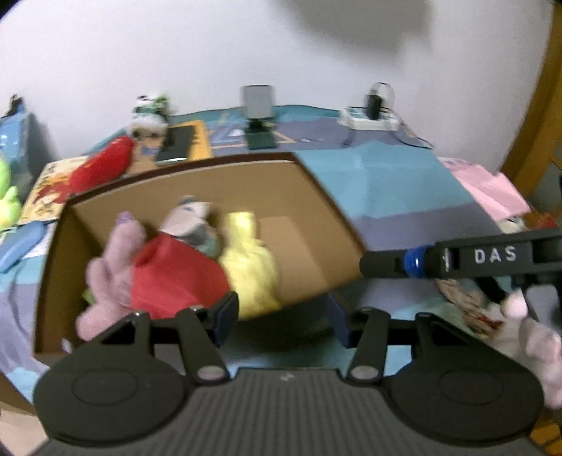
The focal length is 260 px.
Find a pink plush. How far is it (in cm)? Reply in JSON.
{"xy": [112, 267], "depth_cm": 22.9}
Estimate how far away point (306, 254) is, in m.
0.356
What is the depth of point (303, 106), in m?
0.663
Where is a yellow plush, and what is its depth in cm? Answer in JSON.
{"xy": [249, 267], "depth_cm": 27.6}
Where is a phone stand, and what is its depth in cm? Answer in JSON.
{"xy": [259, 105], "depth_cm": 52.5}
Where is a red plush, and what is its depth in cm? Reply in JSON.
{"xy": [98, 168], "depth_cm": 40.1}
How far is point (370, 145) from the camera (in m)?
0.572
